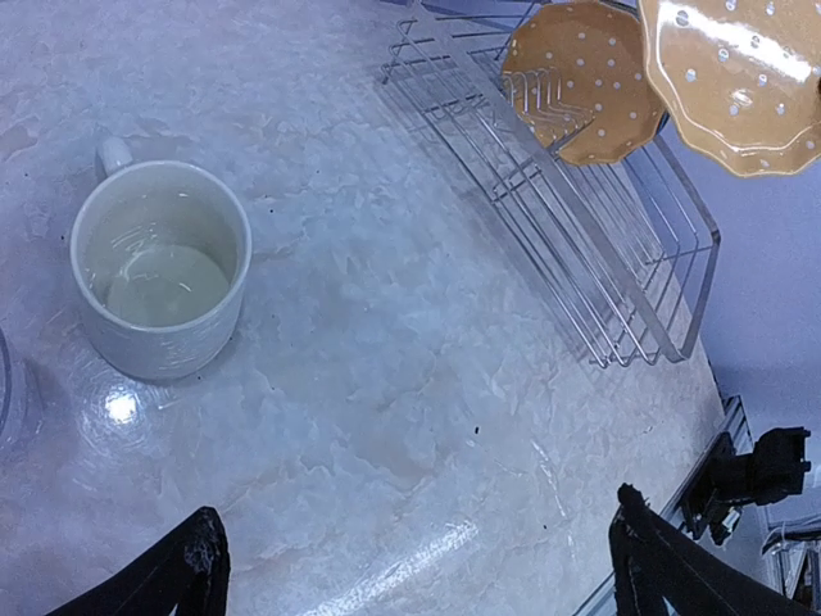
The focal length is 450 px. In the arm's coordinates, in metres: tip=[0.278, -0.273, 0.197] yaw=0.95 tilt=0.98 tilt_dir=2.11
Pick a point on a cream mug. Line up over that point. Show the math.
Cream mug: pixel (160, 234)
Spot straight below the gripper: (255, 503)
Gap right in the image ≈ -0.081 m
Gap up in the image ≈ 0.152 m
Image right, in the arm's axes = (cos(yaw), sin(yaw)) = (cos(0.95), sin(0.95)) = (0.582, 0.813)
Image up, in the arm's axes = (-sin(yaw), cos(yaw)) = (-0.813, 0.582)
Move = gap right × image right + gap up × image up = -0.081 × (0.582, 0.813) + 0.152 × (-0.813, 0.582) = (-0.171, 0.023) m
Target = tip + move = (0.278, -0.273) + (-0.171, 0.023) = (0.107, -0.250) m
Distance to move = √((-0.171)² + 0.023²) = 0.173 m
Lined up before the move (within 0.02 m)? 0.173 ≥ 0.02, so no
